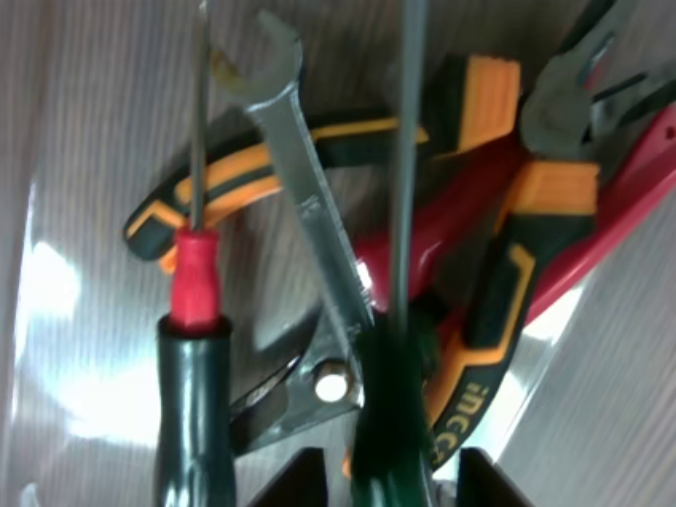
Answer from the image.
Q: lateral offset of the screwdriver at (195, 472) from the end effector's fingertips.
A) 48 millimeters to the left
B) 48 millimeters to the right
A

In the gripper frame, how far must I translate up or down so I'm aligned with the screwdriver at (195, 472)?
A) 23 millimeters up
B) 23 millimeters down
B

tcp to the screwdriver at (195, 472) along the approach axis, how far
Roughly is fine.
22 millimeters.

